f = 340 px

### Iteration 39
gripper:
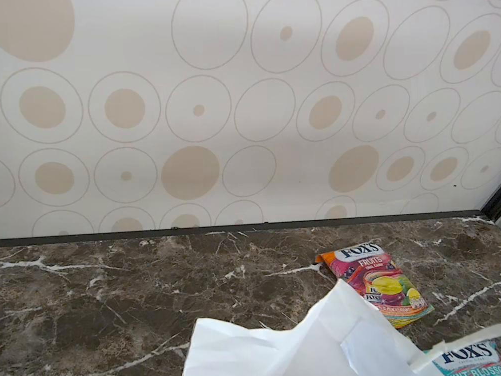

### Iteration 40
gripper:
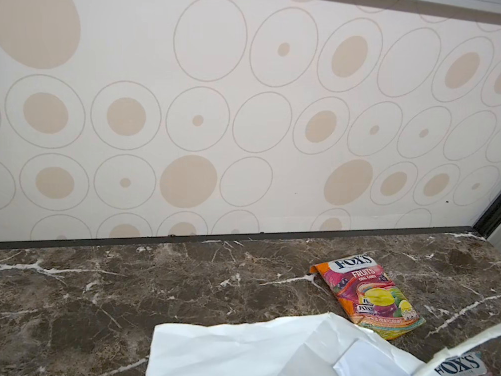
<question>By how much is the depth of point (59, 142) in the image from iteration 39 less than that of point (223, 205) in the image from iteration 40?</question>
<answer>184 mm</answer>
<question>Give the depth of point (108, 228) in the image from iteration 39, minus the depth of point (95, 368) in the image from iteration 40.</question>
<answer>191 mm</answer>
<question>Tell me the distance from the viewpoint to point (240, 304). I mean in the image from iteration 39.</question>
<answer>520 mm</answer>
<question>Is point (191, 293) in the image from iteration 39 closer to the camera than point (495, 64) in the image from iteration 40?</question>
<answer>Yes</answer>
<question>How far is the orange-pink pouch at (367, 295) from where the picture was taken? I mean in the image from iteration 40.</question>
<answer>576 mm</answer>
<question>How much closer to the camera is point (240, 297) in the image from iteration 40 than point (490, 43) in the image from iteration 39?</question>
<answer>90 mm</answer>
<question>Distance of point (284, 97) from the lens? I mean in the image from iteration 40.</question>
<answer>564 mm</answer>
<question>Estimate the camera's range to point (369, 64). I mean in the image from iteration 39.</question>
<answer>579 mm</answer>
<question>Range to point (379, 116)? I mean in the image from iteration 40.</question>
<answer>651 mm</answer>
